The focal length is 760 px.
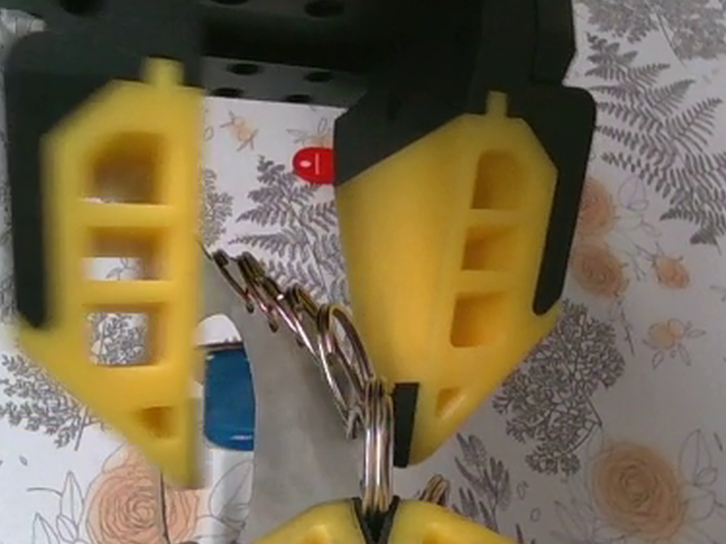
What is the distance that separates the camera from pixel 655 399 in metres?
0.334

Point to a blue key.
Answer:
(229, 397)

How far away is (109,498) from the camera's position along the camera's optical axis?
27.3 cm

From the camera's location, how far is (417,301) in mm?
130

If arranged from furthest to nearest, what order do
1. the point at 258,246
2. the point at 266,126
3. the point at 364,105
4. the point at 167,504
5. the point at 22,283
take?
the point at 266,126 > the point at 258,246 > the point at 167,504 > the point at 364,105 > the point at 22,283

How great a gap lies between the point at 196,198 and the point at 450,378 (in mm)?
53

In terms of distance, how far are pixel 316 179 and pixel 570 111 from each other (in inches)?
9.69

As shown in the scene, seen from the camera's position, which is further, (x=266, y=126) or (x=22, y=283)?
(x=266, y=126)

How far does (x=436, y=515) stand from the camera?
85 mm

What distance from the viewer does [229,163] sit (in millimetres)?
363

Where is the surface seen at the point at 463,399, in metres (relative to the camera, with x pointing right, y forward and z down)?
(0.017, 0.131, 0.022)

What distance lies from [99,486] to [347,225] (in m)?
0.171

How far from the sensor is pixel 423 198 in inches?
5.09

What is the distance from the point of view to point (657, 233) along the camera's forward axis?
0.387m

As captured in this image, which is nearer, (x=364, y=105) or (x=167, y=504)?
(x=364, y=105)

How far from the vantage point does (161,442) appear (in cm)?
11.2

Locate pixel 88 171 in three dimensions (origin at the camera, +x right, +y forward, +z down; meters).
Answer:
(-0.037, 0.100, -0.013)

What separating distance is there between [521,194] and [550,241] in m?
0.010

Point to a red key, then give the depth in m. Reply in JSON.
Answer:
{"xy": [314, 161], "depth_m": 0.369}
